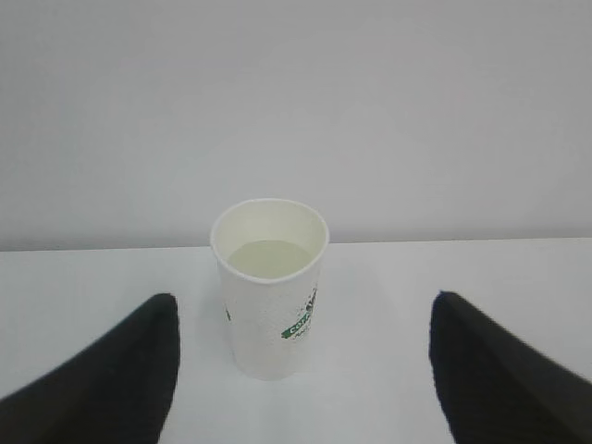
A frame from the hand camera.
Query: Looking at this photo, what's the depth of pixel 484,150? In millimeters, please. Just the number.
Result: 454
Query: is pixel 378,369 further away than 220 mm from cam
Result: yep
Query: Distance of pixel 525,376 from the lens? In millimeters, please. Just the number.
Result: 78
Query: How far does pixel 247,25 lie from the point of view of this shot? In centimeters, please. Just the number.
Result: 36.4
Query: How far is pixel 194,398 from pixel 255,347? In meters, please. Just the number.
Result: 0.062
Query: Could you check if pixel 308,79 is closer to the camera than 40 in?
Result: yep
